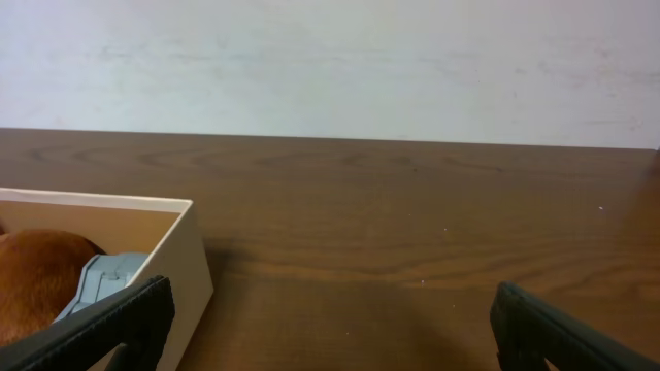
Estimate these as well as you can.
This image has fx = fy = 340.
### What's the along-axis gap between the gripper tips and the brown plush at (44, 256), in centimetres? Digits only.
11.9

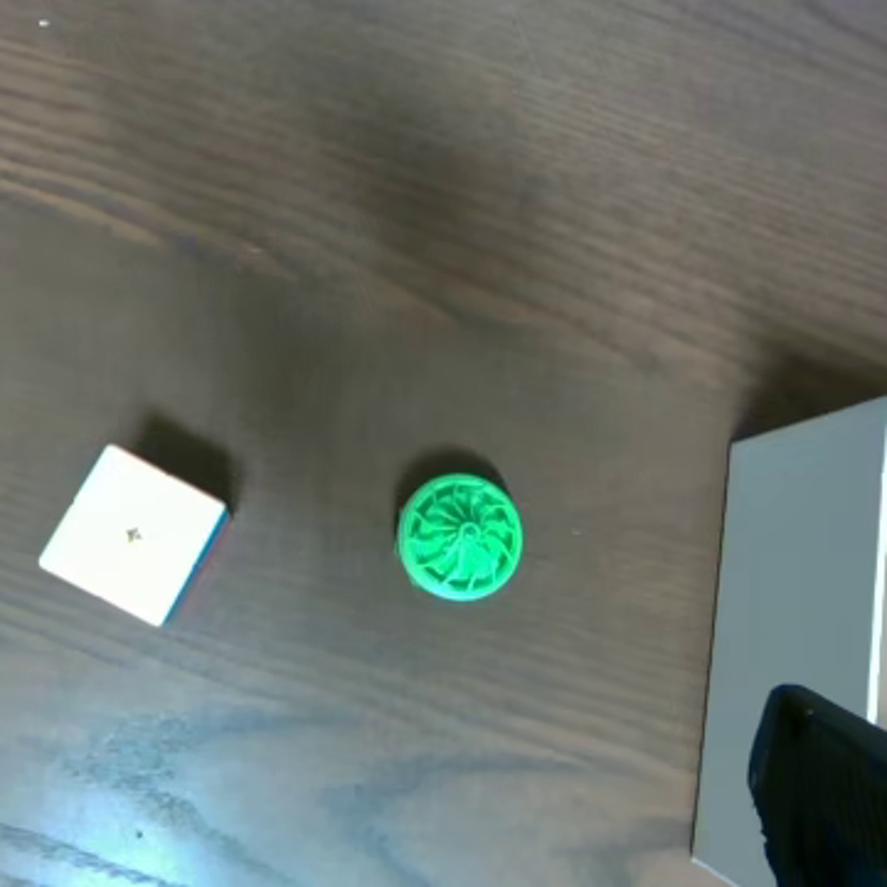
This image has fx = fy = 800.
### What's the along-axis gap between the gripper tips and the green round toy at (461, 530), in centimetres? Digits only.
20.8

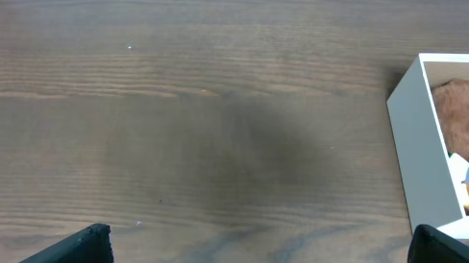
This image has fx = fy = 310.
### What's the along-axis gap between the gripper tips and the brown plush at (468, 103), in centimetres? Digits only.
24.8

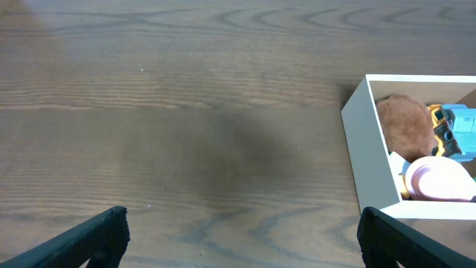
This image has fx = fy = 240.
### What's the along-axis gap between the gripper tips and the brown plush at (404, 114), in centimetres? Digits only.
24.7

